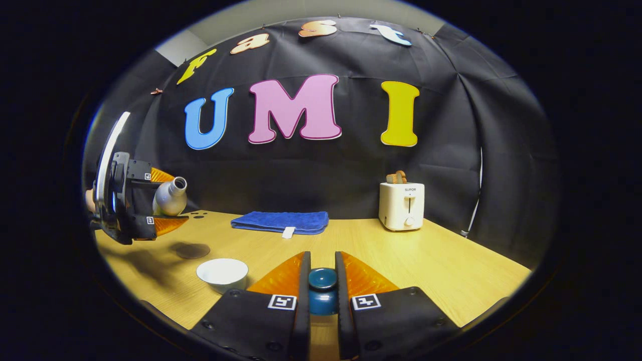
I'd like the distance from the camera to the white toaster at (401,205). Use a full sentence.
The photo places the white toaster at (401,205) at a depth of 44.1 cm.
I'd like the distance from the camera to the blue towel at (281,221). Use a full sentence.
The photo places the blue towel at (281,221) at a depth of 57.3 cm.
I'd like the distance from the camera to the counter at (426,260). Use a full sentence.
The photo places the counter at (426,260) at a depth of 25.4 cm.
